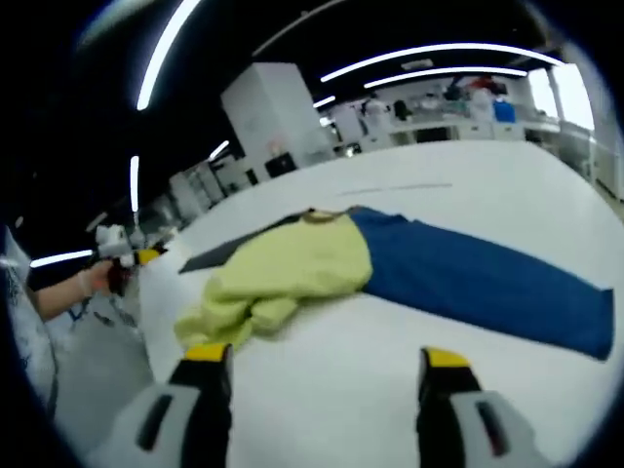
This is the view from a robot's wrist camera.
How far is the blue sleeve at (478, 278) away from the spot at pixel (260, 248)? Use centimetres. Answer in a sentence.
The distance separating the blue sleeve at (478, 278) and the spot at pixel (260, 248) is roughly 34.1 cm.
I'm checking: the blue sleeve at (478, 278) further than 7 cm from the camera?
Yep
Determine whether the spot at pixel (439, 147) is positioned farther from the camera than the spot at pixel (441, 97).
Nope
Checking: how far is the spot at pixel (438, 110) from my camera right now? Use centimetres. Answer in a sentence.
The spot at pixel (438, 110) lies at roughly 366.7 cm from the camera.
